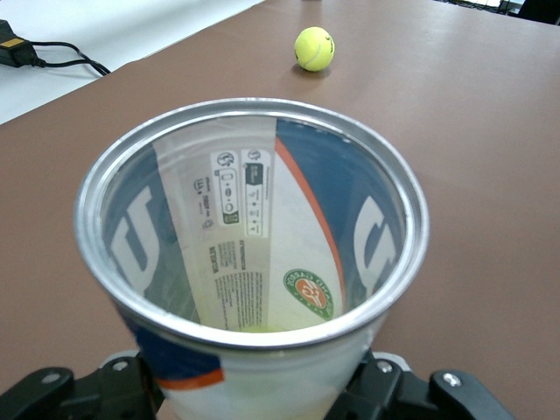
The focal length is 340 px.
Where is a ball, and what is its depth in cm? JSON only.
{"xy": [315, 48], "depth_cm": 54.6}
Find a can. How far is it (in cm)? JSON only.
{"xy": [253, 262], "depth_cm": 18.5}
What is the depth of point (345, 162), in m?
0.138
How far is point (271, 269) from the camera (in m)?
0.188
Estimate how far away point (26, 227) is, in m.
0.323
